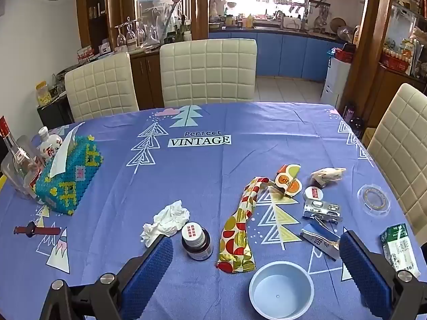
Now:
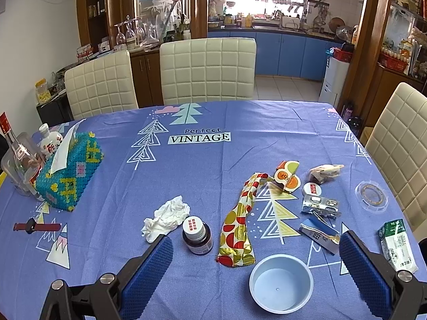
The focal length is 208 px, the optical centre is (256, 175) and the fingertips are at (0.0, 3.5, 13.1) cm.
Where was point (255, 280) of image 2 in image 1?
[254, 287]
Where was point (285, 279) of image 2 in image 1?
[285, 286]
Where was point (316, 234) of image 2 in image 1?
[317, 240]
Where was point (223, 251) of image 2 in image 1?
[222, 257]
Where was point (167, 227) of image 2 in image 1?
[167, 233]
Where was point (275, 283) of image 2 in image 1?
[275, 290]
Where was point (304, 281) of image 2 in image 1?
[304, 288]
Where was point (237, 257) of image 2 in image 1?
[237, 263]
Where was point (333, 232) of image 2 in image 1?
[334, 238]
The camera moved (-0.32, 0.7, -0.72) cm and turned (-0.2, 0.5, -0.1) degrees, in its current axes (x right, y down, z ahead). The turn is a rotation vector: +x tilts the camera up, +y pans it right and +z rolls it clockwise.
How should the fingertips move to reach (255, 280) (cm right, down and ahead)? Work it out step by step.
Same point in image 1: (254, 287)
Lens distortion: too large to triangulate
Estimated depth ≈ 28.0 cm
Right of the camera ≈ -0.2 cm
Down from the camera ≈ 15.6 cm
From the fingertips = (right, down, depth) − fingertips = (-0.2, 15.6, 28.0) − (0.0, 3.5, 13.1) = (-0.2, 12.1, 14.9) cm
Between the fingers? no
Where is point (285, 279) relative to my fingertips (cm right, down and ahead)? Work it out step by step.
Same point in image 1: (285, 286)
Lens distortion: too large to triangulate
Estimated depth ≈ 29.1 cm
Right of the camera ≈ 4.5 cm
Down from the camera ≈ 16.1 cm
From the fingertips = (right, down, depth) − fingertips = (4.5, 16.1, 29.1) − (0.0, 3.5, 13.1) = (4.5, 12.6, 16.0) cm
Between the fingers? no
